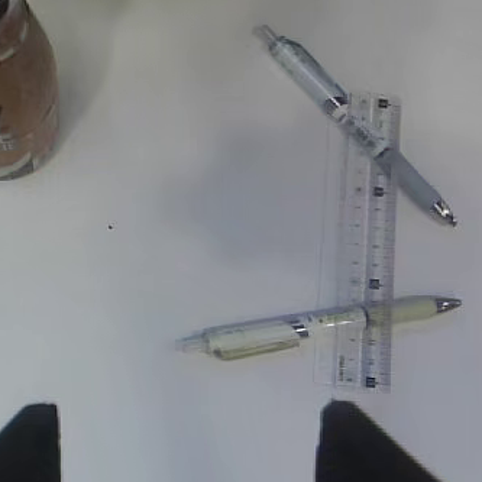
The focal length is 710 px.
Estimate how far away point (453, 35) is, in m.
0.413
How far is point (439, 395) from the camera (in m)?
0.368
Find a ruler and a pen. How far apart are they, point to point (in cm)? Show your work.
Ruler: at (356, 362), depth ≈ 36.3 cm
Pen: at (288, 54), depth ≈ 39.0 cm
Gap in the image plane ≈ 16.8 cm
Depth gap = 39.0 - 36.3 = 2.7 cm
Total distance = √(gap in the image plane² + depth gap²) = √(16.8² + 2.7²) = 17.0 cm
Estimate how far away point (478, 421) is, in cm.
36.9
